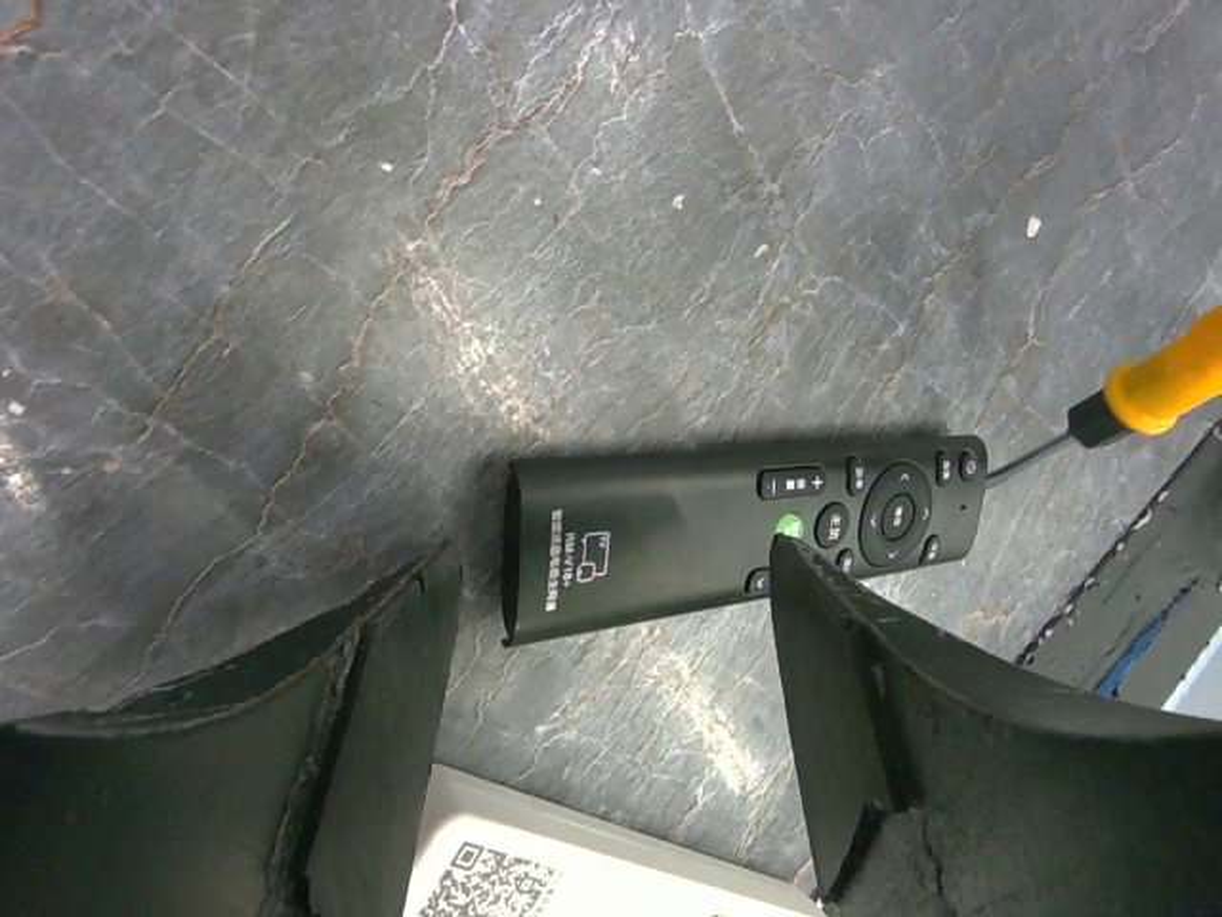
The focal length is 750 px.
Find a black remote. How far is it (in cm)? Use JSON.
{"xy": [617, 539], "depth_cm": 15.7}
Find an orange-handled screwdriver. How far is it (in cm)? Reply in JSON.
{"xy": [1152, 392], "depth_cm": 18.1}
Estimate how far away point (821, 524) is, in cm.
18.7
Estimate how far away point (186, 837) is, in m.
0.058
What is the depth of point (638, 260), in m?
0.161
